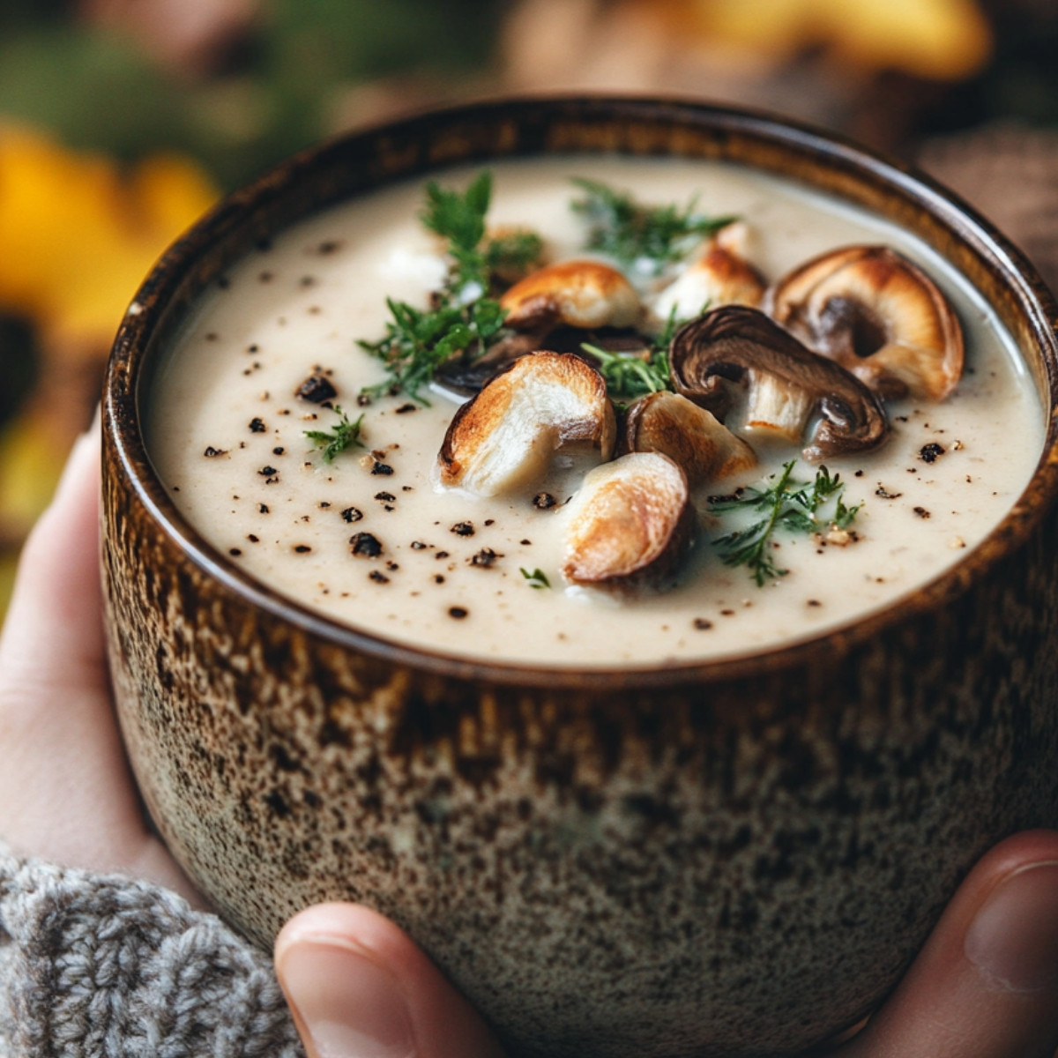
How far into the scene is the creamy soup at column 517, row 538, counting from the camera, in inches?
Its depth is about 10 inches.
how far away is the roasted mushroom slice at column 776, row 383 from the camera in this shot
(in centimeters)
About 27 centimeters.
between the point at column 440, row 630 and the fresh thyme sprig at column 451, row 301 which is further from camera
The fresh thyme sprig at column 451, row 301, I'd say.
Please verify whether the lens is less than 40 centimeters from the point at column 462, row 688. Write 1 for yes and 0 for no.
1
